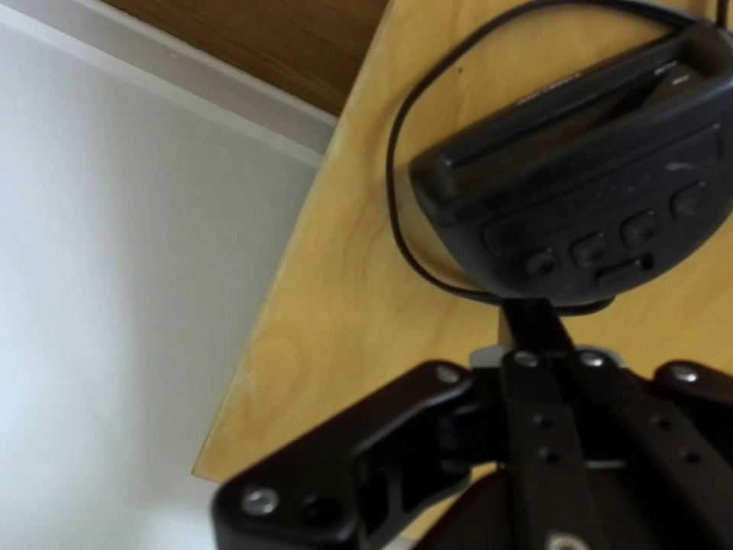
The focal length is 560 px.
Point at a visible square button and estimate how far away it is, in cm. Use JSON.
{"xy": [640, 226], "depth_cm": 16.5}
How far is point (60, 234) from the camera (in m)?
0.450
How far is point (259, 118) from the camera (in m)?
0.817
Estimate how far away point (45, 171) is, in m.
0.496
